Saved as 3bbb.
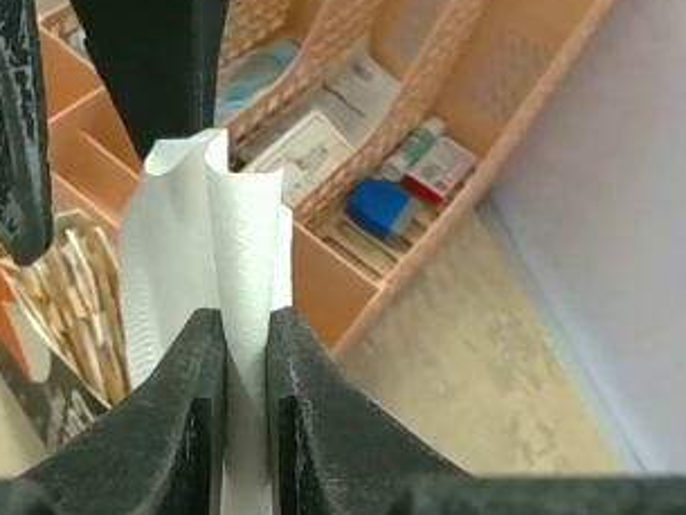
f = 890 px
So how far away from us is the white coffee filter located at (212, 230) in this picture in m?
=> 0.163
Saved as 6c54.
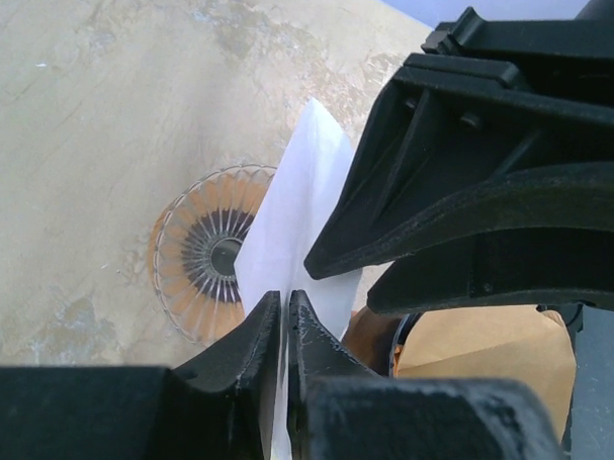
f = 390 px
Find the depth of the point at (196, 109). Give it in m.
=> 0.420
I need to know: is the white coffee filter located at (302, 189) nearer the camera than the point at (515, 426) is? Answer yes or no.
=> no
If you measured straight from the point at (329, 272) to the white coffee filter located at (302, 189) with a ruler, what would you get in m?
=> 0.038
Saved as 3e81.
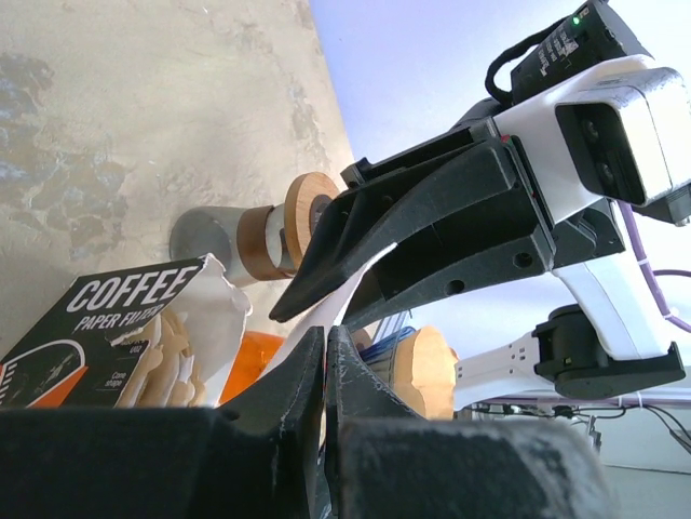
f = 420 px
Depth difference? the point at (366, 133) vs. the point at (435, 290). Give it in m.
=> 0.606
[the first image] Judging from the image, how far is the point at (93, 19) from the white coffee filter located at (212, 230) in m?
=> 0.095
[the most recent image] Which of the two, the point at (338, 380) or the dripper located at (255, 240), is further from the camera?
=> dripper located at (255, 240)
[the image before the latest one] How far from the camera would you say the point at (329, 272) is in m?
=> 0.146
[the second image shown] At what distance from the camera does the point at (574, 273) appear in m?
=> 0.118
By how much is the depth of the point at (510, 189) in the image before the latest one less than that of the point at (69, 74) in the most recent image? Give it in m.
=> 0.234
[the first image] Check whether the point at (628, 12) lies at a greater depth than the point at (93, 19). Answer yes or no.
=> yes
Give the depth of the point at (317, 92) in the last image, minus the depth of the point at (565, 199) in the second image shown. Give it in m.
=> 0.612
